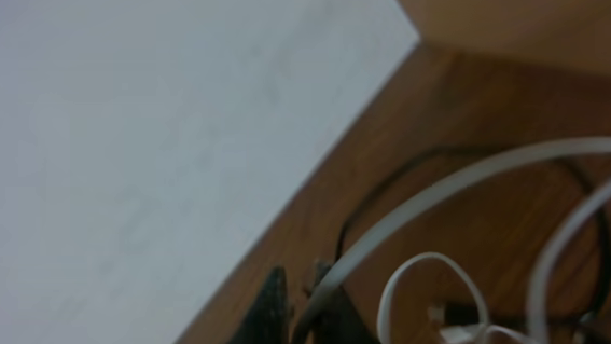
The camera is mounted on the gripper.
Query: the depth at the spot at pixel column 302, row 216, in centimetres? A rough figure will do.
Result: 43 cm.
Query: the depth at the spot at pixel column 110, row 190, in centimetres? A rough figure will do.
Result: 35 cm.
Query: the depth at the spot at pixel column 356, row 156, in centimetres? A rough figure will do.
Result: 42 cm.
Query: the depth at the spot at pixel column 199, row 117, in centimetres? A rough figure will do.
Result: 36 cm.
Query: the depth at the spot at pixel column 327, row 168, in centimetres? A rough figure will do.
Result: 44 cm.
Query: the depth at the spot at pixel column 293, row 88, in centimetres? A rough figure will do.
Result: 39 cm.
